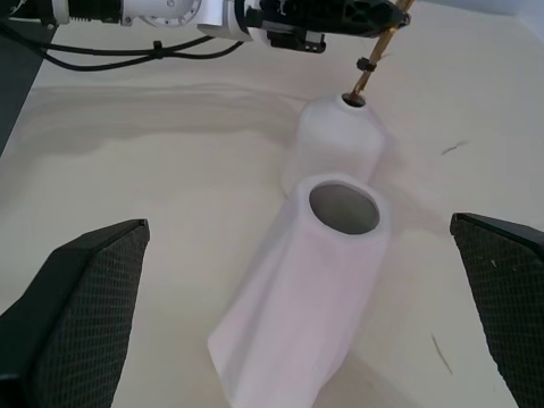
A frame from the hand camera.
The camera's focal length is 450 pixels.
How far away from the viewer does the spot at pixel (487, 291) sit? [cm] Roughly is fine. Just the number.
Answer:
9
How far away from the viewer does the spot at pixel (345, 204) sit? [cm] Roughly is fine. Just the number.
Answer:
20
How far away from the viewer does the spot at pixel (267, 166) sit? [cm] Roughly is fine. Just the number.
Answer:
41
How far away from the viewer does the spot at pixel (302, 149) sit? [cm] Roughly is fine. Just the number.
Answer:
35
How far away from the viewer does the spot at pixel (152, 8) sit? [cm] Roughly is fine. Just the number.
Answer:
35
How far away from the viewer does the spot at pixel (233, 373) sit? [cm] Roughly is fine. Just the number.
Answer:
24
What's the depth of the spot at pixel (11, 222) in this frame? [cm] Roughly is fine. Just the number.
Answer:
31
